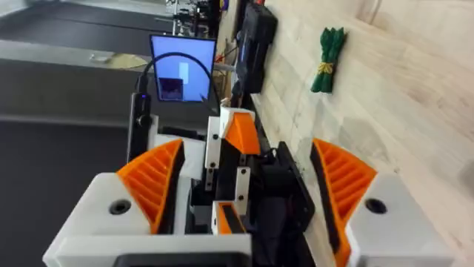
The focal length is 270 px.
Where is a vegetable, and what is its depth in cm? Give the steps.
Location: (329, 47)
Endpoints: (318, 92), (335, 28)
Span in pixels = √((335 − 318)² + (92 − 28)²) = 66 px
Actual span ≈ 9.9 cm
Depth = focal length × actual span ÷ span in pixels = 270 × 9.9 ÷ 66 = 40.5 cm
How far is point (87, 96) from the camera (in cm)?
331.2
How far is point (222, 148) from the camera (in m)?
0.372
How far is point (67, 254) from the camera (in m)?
0.116
